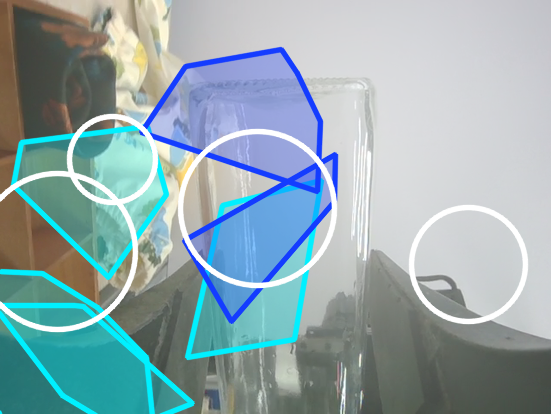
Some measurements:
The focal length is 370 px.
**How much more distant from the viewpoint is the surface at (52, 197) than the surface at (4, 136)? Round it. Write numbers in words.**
ten centimetres

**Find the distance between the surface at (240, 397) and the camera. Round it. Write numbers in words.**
thirteen centimetres

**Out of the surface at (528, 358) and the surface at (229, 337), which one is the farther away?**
the surface at (229, 337)

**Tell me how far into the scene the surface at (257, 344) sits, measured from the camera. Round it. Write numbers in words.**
twelve centimetres

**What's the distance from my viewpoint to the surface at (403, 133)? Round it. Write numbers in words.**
seventy-four centimetres

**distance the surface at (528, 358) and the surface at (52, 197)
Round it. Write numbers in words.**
thirty-five centimetres

